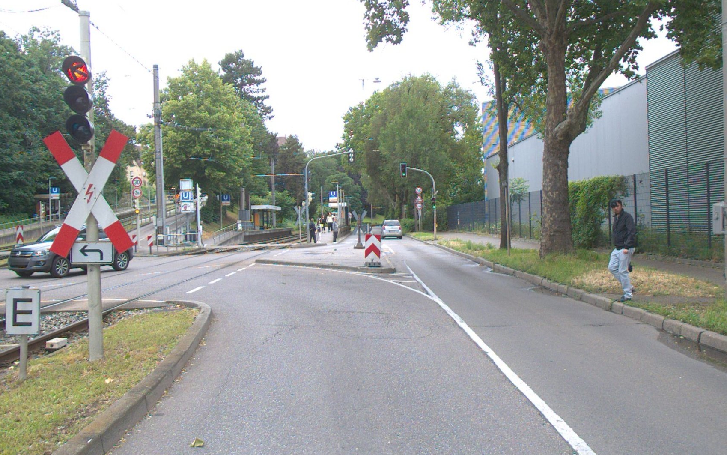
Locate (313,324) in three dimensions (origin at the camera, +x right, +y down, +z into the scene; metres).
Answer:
(-0.75, 1.38, 10.32)

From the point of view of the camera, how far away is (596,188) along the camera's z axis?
26.5 m

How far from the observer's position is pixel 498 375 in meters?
7.04

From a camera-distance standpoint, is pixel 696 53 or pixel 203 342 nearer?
pixel 203 342

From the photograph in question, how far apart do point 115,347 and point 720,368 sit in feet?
22.1

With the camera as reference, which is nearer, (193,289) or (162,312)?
(162,312)

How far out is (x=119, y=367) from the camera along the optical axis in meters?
6.83

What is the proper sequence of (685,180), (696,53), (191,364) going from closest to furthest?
(191,364)
(696,53)
(685,180)

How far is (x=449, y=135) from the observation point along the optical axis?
75748 millimetres

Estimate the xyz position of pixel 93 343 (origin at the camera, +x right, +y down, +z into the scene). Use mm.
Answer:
(-3318, 1363, 8614)

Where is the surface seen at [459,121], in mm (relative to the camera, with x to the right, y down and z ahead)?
(10119, -10701, 72805)

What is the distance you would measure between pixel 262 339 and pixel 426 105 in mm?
67437

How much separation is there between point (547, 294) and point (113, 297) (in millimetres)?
9406

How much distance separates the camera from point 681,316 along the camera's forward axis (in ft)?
33.4

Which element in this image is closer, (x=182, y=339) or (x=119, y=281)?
(x=182, y=339)

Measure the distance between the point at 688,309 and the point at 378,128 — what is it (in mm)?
66317

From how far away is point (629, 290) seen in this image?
12.4 metres

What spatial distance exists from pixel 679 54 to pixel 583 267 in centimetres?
574

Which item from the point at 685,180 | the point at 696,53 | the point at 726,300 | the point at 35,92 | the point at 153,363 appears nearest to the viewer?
the point at 153,363

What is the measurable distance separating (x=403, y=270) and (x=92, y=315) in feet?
38.5

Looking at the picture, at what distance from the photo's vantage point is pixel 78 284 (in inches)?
775

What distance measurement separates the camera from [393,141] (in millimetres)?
68054

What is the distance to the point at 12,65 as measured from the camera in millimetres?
66537
